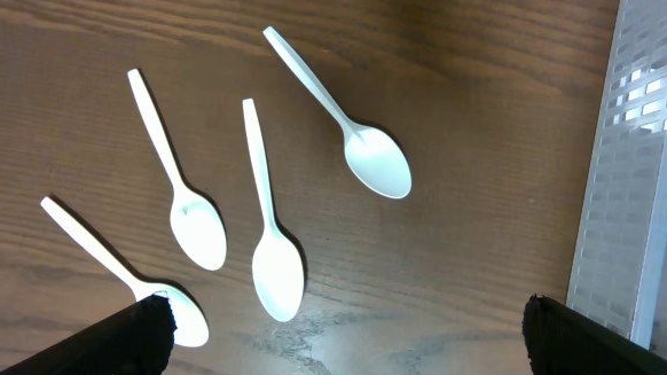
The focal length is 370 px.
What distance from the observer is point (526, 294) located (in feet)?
0.89

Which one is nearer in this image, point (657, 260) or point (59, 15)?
point (657, 260)

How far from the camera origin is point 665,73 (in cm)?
20.6

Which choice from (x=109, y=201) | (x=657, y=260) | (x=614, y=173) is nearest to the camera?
(x=657, y=260)

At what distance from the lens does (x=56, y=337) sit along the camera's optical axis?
294 mm

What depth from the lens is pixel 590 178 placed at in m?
0.27

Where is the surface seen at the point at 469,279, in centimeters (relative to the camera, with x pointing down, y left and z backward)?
(6.9, -10.2, -27.5)

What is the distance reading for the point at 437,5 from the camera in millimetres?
283

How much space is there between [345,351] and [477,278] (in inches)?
4.46

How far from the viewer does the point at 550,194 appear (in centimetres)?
27.3

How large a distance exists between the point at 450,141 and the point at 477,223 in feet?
0.21

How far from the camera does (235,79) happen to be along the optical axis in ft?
0.95

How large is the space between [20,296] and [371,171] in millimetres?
292

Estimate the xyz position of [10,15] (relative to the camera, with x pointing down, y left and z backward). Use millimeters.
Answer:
(-138, 259, -305)

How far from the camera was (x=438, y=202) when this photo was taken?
27.9 centimetres

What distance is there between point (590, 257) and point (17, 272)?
0.43m

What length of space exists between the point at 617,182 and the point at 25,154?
0.43 meters

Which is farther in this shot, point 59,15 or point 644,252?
point 59,15

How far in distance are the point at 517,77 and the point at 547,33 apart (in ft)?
0.14

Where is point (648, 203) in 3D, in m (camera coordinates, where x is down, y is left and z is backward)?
(0.009, -0.171, -0.195)

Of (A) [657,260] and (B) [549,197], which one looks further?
(B) [549,197]

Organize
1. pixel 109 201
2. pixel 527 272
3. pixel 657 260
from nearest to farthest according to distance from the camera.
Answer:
pixel 657 260
pixel 527 272
pixel 109 201

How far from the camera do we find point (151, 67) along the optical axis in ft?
0.97
